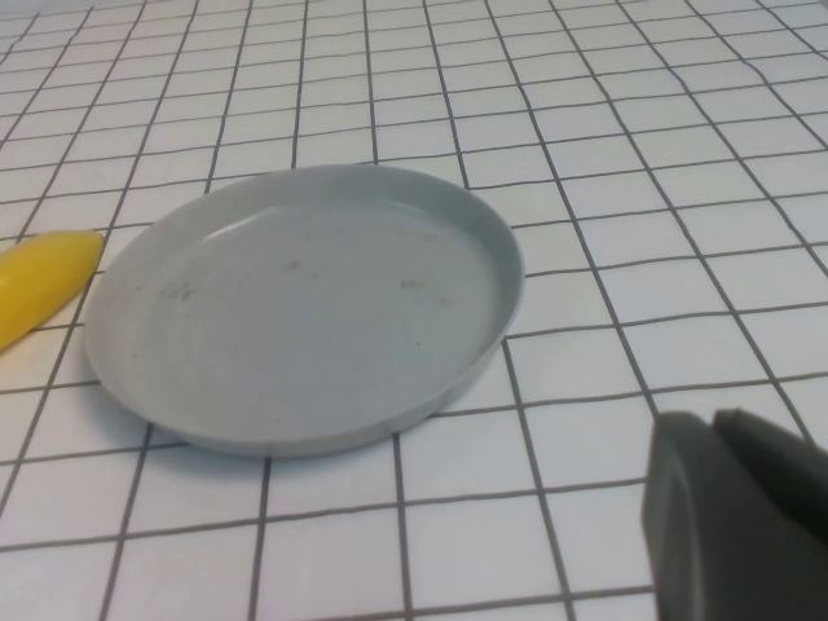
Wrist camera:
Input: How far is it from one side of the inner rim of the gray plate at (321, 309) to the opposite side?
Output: 183 mm.
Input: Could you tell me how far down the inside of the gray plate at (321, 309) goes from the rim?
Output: 15 mm.
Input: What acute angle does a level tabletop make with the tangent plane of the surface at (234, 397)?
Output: 1°.
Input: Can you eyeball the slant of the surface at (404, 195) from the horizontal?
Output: 51°.
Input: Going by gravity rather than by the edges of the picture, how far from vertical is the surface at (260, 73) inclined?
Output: 90°.
